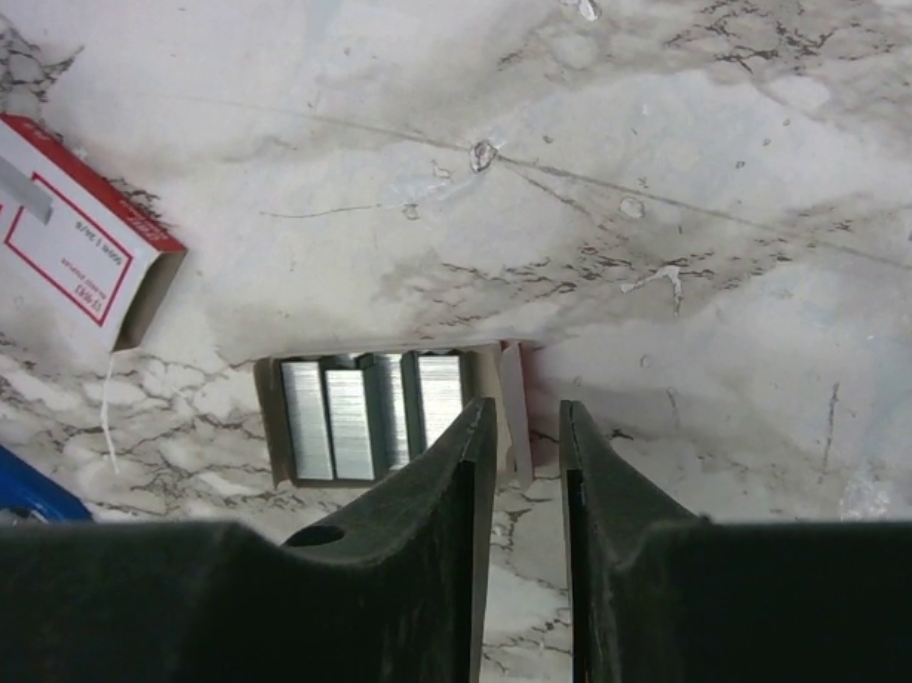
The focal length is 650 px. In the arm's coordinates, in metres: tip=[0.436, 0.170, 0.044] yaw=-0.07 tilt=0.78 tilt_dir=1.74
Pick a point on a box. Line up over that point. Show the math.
Box: at (71, 234)
Spot straight below the gripper: (557, 389)
Gap right in the image: about -0.145 m
Gap up in the image: about 0.044 m
Image right, in the arm's axes = (cos(yaw), sin(yaw)) = (cos(-0.07), sin(-0.07)) = (0.998, -0.070)
Image up, in the arm's axes = (-sin(yaw), cos(yaw)) = (0.070, 0.998)
Move = gap right * image right + gap up * image up = -0.145 * (0.998, -0.070) + 0.044 * (0.070, 0.998) = (-0.142, 0.054) m
New position = tip + move = (0.436, 0.170) + (-0.142, 0.054) = (0.294, 0.224) m
Distance to move = sqrt((-0.142)^2 + 0.054^2) = 0.152 m
Lined up already (within 0.02 m)? 0.152 >= 0.02, so no
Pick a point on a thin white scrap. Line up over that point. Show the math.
Thin white scrap: at (669, 271)
Spot straight below the gripper: (557, 389)
Gap right in the image: about 0.029 m
Gap up in the image: about 0.032 m
Image right, in the arm's axes = (cos(yaw), sin(yaw)) = (cos(-0.07), sin(-0.07)) = (0.998, -0.070)
Image up, in the arm's axes = (-sin(yaw), cos(yaw)) = (0.070, 0.998)
Move = gap right * image right + gap up * image up = 0.029 * (0.998, -0.070) + 0.032 * (0.070, 0.998) = (0.031, 0.030) m
New position = tip + move = (0.436, 0.170) + (0.031, 0.030) = (0.467, 0.200) m
Distance to move = sqrt(0.031^2 + 0.030^2) = 0.043 m
Lined up already (within 0.02 m)? 0.043 >= 0.02, so no
